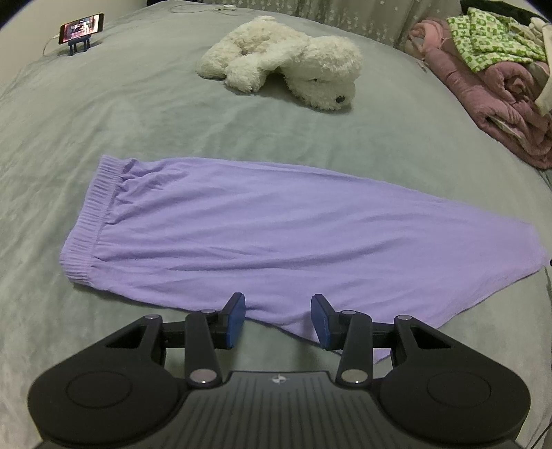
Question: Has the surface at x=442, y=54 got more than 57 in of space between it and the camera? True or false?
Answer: false

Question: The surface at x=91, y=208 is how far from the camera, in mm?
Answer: 169 mm

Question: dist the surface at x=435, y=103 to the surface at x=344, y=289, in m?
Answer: 0.674 m

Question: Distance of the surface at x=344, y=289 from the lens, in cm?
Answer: 19.8 cm

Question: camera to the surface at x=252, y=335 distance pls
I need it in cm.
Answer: 16.9 cm

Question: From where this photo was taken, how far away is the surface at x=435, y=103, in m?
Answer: 0.550 m

